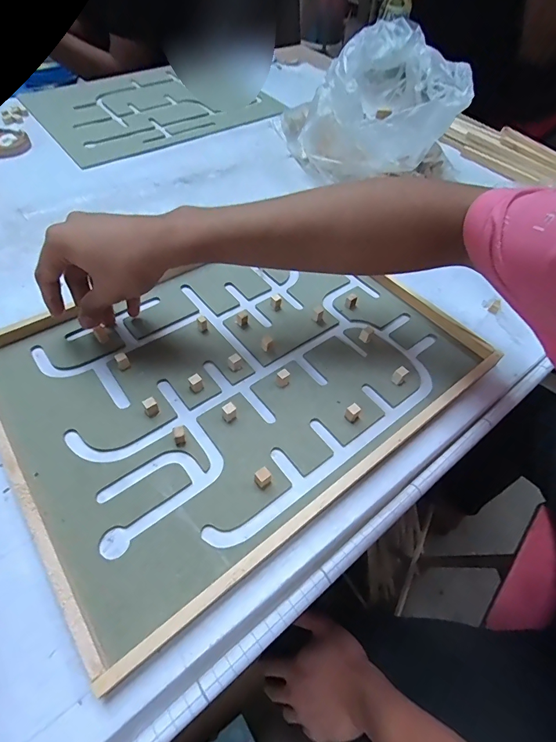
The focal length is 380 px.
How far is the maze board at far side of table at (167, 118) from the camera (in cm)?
69.7
